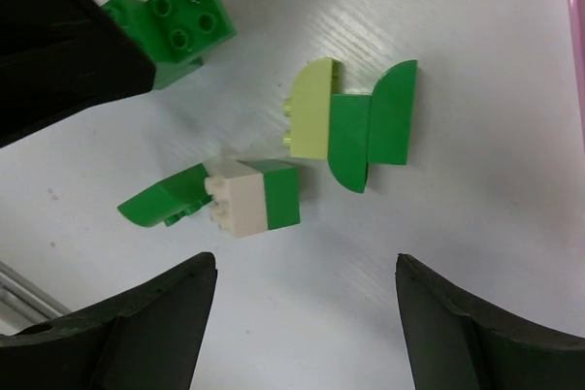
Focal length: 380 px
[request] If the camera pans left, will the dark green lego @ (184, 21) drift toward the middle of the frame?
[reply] yes
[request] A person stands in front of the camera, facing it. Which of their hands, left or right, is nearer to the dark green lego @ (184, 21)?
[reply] right
